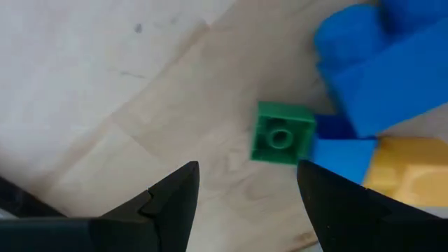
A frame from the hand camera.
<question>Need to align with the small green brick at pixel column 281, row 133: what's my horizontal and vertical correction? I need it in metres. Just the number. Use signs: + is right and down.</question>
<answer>(0.022, -0.008)</answer>
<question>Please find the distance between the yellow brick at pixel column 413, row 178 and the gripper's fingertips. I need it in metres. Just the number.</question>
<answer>0.092</answer>
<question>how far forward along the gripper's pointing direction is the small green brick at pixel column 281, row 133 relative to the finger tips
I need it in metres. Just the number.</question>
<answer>0.026</answer>
